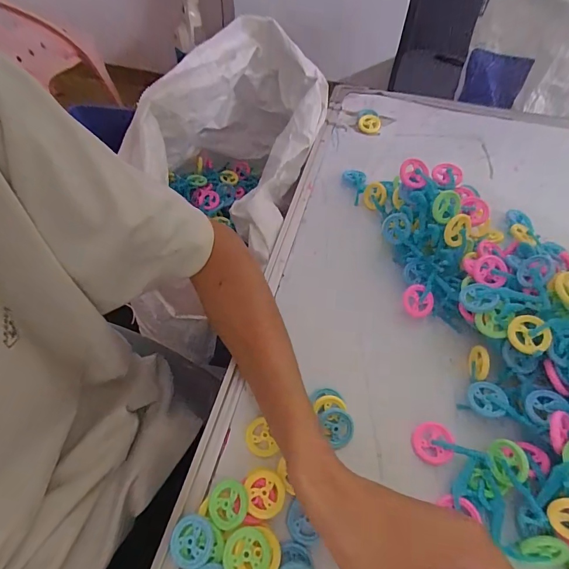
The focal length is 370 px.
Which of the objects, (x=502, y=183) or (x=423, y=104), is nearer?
(x=502, y=183)

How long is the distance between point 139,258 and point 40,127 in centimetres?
10.2

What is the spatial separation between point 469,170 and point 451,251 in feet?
0.680

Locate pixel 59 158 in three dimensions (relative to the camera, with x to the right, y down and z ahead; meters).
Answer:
(-0.134, -0.075, 0.220)

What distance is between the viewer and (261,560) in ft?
0.770

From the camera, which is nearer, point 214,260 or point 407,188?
point 214,260

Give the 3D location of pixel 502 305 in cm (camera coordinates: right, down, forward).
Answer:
(17.8, 1.7, 30.3)

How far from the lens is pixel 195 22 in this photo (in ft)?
4.133

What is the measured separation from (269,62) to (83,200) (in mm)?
385

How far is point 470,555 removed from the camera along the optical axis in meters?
0.184

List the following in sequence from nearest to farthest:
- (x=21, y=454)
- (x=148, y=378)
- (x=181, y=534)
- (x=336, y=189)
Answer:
(x=181, y=534), (x=21, y=454), (x=148, y=378), (x=336, y=189)

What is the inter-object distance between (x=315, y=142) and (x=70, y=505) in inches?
18.80

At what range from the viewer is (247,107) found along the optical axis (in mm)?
573

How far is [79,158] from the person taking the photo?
0.231 metres

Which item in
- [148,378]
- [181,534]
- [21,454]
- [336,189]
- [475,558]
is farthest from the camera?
[336,189]

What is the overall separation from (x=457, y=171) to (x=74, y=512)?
1.554 ft

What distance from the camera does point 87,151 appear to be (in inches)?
9.37

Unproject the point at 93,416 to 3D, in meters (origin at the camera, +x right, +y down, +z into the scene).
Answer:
(-0.182, 0.126, 0.351)

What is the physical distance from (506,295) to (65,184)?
0.332 m

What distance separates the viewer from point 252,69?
0.515 meters

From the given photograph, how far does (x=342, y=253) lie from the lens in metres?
0.429

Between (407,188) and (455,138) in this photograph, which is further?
(455,138)

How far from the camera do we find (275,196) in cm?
45.6
